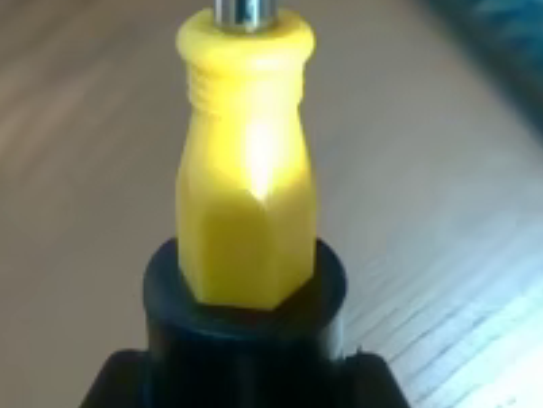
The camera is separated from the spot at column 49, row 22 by 12.3 inches.
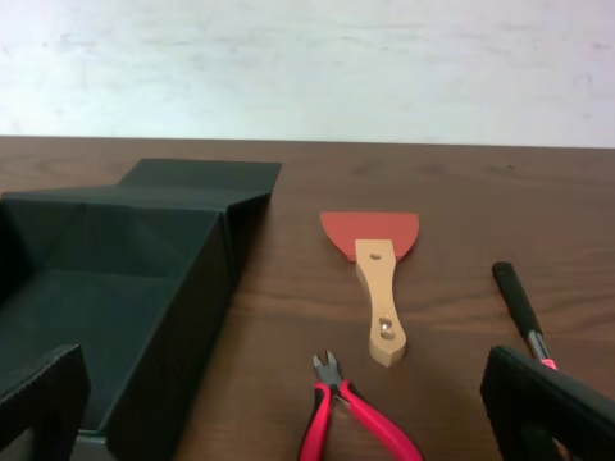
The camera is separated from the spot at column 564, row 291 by 14.1 inches.
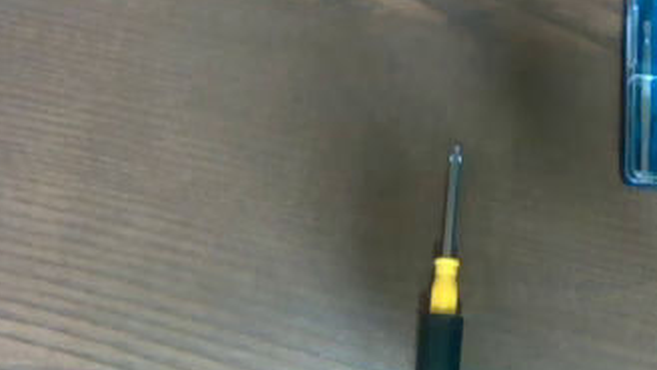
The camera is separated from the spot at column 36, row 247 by 11.9 inches.
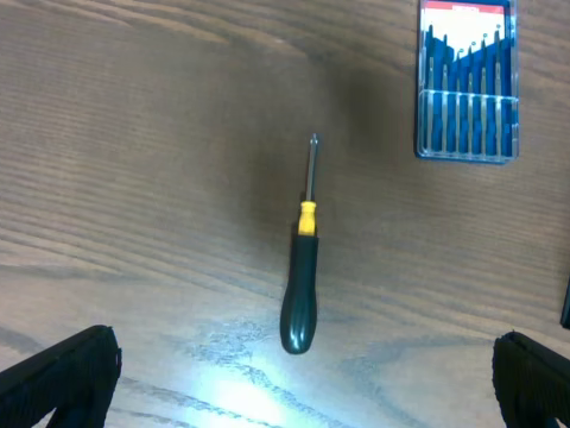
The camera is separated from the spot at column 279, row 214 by 10.8 inches.
